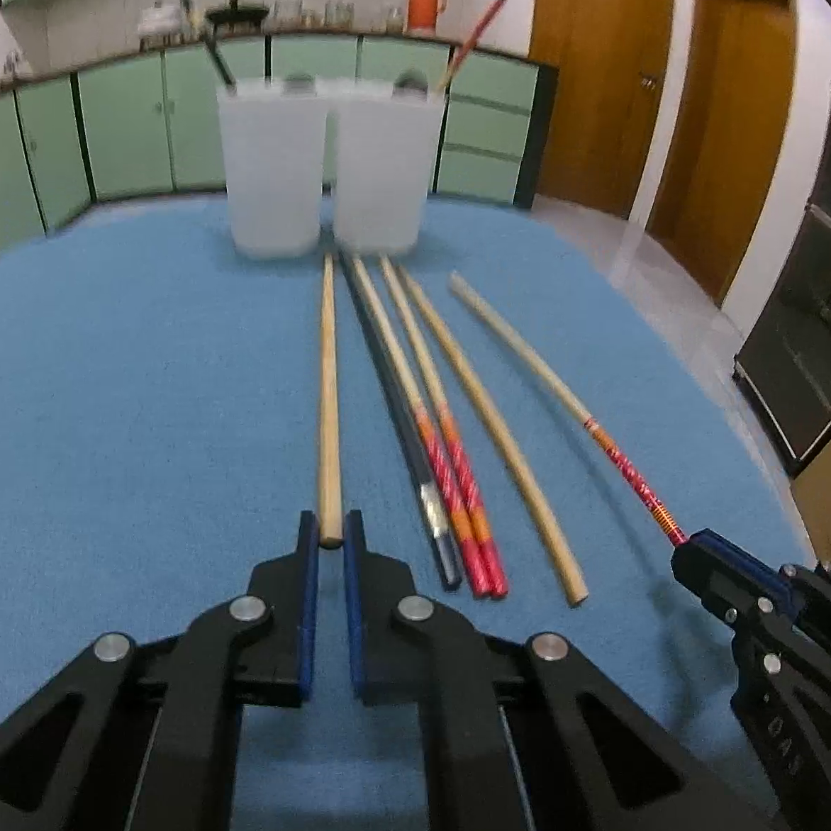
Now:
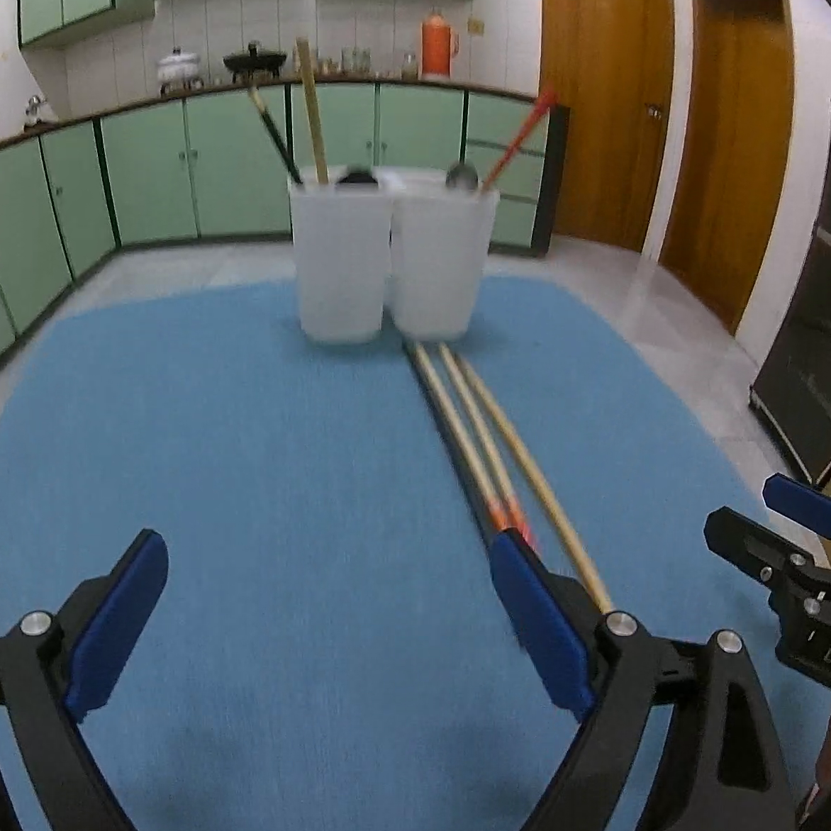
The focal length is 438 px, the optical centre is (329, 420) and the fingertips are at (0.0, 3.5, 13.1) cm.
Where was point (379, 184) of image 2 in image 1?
[317, 89]
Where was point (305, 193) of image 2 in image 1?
[236, 99]
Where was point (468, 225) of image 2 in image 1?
[412, 130]
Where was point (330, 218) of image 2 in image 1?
[261, 121]
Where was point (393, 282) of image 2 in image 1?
[330, 190]
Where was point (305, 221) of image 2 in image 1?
[234, 125]
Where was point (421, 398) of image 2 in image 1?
[353, 309]
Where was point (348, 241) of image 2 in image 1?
[280, 144]
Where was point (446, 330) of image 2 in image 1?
[389, 244]
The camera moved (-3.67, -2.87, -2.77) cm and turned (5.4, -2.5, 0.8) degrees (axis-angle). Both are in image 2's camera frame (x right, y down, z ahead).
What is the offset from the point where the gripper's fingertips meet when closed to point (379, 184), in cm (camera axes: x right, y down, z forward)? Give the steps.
In image 1: (317, 89)
Lens distortion: too large to triangulate
Depth ≈ 29.3 cm
Right of the camera ≈ 3.8 cm
Down from the camera ≈ -17.7 cm
Offset = (right, down, depth) − fingertips = (3.8, -17.7, 29.3) − (0.0, 3.5, 13.1) = (3.8, -21.2, 16.2) cm
Would the fingertips close on that exact spot? no
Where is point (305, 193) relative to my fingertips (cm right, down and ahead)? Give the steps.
In image 1: (236, 99)
Lens distortion: too large to triangulate
Depth ≈ 25.6 cm
Right of the camera ≈ -1.5 cm
Down from the camera ≈ -14.7 cm
Offset = (right, down, depth) − fingertips = (-1.5, -14.7, 25.6) − (0.0, 3.5, 13.1) = (-1.5, -18.2, 12.5) cm
Would the fingertips close on that exact spot? no
